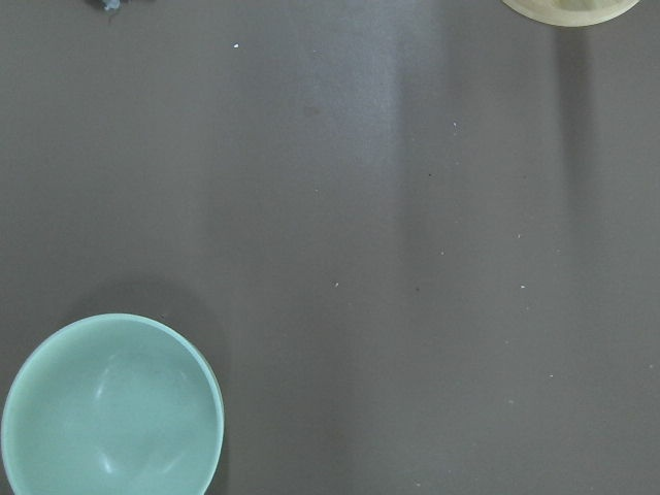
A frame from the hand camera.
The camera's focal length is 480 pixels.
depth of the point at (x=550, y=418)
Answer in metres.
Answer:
0.330 metres
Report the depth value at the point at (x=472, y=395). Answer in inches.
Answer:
13.1 inches
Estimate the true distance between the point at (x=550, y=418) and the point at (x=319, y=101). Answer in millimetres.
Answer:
284 millimetres
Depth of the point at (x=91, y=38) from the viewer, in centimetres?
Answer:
38.1 centimetres
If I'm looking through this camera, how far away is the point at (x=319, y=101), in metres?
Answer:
0.368 metres
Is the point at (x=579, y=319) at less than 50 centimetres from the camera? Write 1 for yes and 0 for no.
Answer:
1
